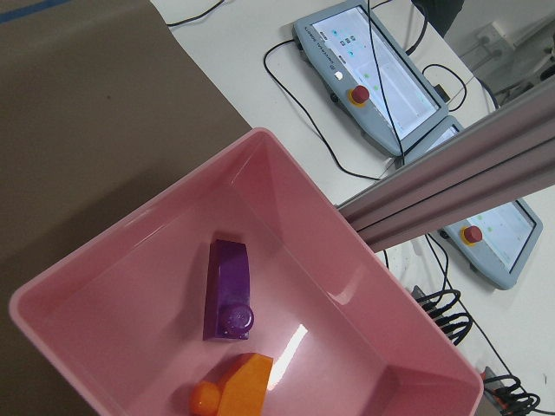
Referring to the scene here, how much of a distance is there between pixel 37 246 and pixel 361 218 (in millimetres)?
300

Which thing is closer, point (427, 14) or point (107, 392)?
point (107, 392)

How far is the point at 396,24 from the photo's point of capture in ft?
2.921

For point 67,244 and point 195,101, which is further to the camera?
point 195,101

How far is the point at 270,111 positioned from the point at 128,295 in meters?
0.392

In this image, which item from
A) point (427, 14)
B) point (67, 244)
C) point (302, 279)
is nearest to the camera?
point (67, 244)

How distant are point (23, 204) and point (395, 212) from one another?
0.334 meters

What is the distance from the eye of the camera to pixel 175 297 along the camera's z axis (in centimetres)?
37.8

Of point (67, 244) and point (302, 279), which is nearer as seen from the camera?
point (67, 244)

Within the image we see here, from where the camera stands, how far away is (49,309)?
321 mm

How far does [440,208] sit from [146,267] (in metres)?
0.269

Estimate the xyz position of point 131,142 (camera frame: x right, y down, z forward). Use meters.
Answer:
(-0.150, -0.069, 0.412)

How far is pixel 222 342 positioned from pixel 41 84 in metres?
0.306

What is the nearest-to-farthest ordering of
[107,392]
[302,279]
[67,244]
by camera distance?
1. [107,392]
2. [67,244]
3. [302,279]

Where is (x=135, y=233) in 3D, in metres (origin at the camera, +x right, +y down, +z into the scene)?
(-0.118, 0.019, 0.334)

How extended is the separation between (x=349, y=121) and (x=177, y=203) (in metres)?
0.451

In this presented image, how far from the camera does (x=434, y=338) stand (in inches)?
14.97

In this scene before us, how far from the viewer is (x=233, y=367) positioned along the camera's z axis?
366mm

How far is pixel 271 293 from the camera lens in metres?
0.422

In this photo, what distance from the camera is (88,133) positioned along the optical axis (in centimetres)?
39.6

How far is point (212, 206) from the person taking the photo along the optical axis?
424 mm

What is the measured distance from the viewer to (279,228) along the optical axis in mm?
435

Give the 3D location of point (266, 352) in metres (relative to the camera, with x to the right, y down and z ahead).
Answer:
(-0.011, 0.140, 0.399)
